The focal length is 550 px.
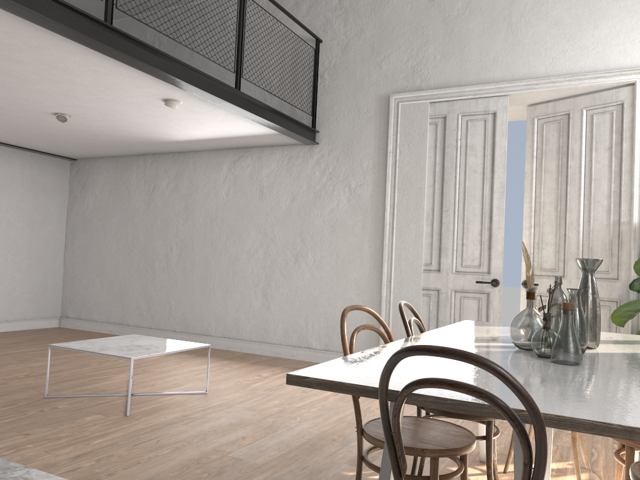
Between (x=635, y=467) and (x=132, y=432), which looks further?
(x=132, y=432)

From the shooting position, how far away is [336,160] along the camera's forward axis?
6192 mm

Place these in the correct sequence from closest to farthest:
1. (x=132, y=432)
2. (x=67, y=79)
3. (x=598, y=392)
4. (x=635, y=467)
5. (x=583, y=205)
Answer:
(x=598, y=392) → (x=635, y=467) → (x=132, y=432) → (x=67, y=79) → (x=583, y=205)

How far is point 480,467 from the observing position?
10.1 ft

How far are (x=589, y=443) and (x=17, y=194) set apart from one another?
7.29 m

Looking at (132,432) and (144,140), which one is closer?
(132,432)

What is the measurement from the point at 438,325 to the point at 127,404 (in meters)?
3.11

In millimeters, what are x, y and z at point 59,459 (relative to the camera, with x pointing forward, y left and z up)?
(2904, 1364, -1126)

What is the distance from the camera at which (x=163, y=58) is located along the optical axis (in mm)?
4145

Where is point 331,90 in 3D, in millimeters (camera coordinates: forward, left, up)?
(6268, -131, 1747)

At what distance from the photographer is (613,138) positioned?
198 inches

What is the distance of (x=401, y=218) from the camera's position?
581 cm

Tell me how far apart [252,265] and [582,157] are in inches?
147

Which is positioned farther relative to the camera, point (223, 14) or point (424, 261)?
point (223, 14)

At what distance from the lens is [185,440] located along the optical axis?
3308 mm

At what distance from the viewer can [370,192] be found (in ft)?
19.6

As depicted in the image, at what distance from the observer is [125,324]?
24.7 feet

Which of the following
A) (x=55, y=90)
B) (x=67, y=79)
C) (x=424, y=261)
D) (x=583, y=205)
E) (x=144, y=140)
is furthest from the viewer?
(x=144, y=140)

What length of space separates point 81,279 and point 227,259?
259cm

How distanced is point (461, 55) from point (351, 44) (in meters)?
1.27

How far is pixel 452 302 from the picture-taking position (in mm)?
5534

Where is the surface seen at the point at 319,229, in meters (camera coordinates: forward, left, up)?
(6.24, 0.00, 0.18)

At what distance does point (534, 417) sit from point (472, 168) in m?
4.67
